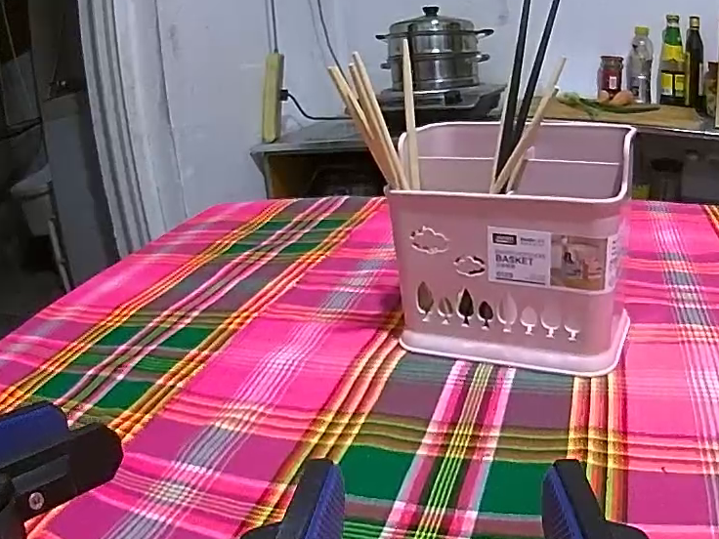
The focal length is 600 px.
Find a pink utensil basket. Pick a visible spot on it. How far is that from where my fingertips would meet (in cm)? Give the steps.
Where the fingertips would meet: pixel (443, 492), depth ≈ 12.9 cm
Pink utensil basket: pixel (516, 276), depth ≈ 34.9 cm
Ahead = object depth - fingertip depth = 34.9 - 12.9 = 22.0 cm
Right of the fingertips ≈ 4.4 cm
Down from the fingertips ≈ -6.5 cm
Total distance = √(ahead² + right² + down²) = √(22.0² + 4.4² + (-6.5)²) = 23.4 cm
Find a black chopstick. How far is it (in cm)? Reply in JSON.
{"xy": [504, 136], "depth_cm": 35.4}
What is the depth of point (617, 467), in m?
0.278
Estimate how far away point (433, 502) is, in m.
0.269
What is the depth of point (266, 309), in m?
0.472
